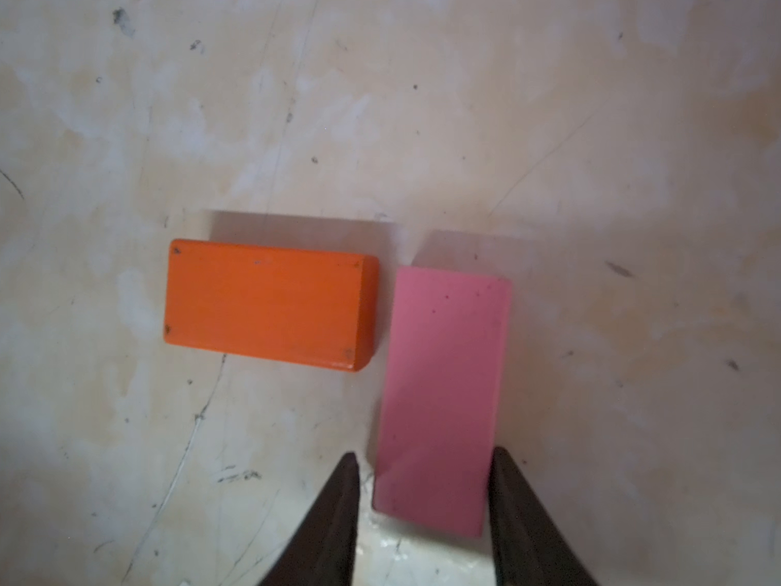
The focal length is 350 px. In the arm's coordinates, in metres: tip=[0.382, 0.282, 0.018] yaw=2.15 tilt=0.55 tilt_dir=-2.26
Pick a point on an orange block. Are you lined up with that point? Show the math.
Orange block: at (265, 303)
Spot straight below the gripper: (417, 477)
Error right in the image ≈ -0.042 m
Error up in the image ≈ 0.044 m
Image right, in the arm's axes = (cos(yaw), sin(yaw)) = (cos(2.15), sin(2.15)) = (-0.547, 0.837)
Image up, in the arm's axes = (-sin(yaw), cos(yaw)) = (-0.837, -0.547)
Move = error right · image right + error up · image up = -0.042 · (-0.547, 0.837) + 0.044 · (-0.837, -0.547) = (-0.014, -0.059) m
New position = tip + move = (0.382, 0.282) + (-0.014, -0.059) = (0.368, 0.223) m
Length of the move = √((-0.014)² + (-0.059)²) = 0.061 m
Lined up (within 0.02 m)? 0.061 ≥ 0.02, so no
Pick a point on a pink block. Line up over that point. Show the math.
Pink block: at (439, 398)
Spot straight below the gripper: (417, 477)
Error right in the image ≈ 0.007 m
Error up in the image ≈ 0.023 m
Image right, in the arm's axes = (cos(yaw), sin(yaw)) = (cos(2.15), sin(2.15)) = (-0.547, 0.837)
Image up, in the arm's axes = (-sin(yaw), cos(yaw)) = (-0.837, -0.547)
Move = error right · image right + error up · image up = 0.007 · (-0.547, 0.837) + 0.023 · (-0.837, -0.547) = (-0.023, -0.007) m
New position = tip + move = (0.382, 0.282) + (-0.023, -0.007) = (0.359, 0.275) m
Length of the move = √((-0.023)² + (-0.007)²) = 0.024 m
Already lined up (within 0.02 m)? 0.024 ≥ 0.02, so no
